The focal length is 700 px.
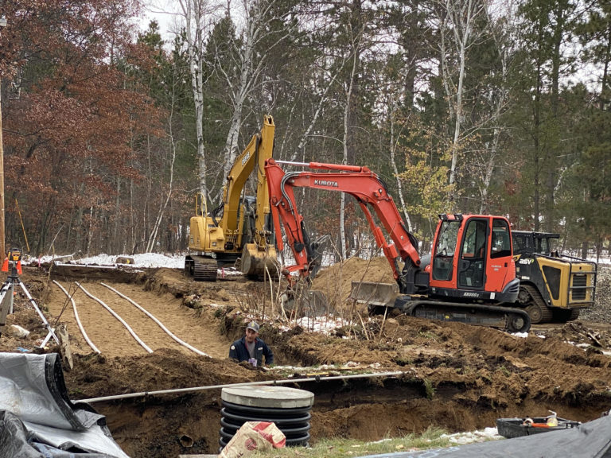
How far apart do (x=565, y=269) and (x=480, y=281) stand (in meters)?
3.11

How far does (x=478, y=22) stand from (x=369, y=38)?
14.7 ft

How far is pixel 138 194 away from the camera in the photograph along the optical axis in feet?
144

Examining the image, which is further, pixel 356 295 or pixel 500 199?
pixel 500 199

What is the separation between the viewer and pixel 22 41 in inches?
1099

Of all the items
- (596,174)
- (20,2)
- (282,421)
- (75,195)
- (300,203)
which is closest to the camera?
(282,421)

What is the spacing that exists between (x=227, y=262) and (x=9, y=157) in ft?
34.8

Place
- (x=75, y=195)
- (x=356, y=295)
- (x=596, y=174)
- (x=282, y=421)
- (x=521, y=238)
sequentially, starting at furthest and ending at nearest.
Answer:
1. (x=75, y=195)
2. (x=596, y=174)
3. (x=521, y=238)
4. (x=356, y=295)
5. (x=282, y=421)

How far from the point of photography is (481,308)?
15.0 metres

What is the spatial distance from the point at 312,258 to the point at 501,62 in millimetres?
17981

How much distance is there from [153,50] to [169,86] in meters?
6.16

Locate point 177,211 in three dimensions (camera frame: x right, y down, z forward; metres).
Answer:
(-7.96, -1.12, 43.66)

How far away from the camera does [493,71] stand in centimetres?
3052

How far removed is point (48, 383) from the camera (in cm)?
499

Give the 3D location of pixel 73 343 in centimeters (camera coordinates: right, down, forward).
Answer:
(-389, 191, 1174)

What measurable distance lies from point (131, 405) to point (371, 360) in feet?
12.5

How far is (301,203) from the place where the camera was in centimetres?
3353

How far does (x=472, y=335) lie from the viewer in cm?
1447

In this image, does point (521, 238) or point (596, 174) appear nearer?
point (521, 238)

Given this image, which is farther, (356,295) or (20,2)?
(20,2)

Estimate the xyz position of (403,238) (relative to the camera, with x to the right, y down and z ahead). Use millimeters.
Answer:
(2195, 222, 15648)

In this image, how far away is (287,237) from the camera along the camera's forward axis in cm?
1605

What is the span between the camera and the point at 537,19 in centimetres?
2391
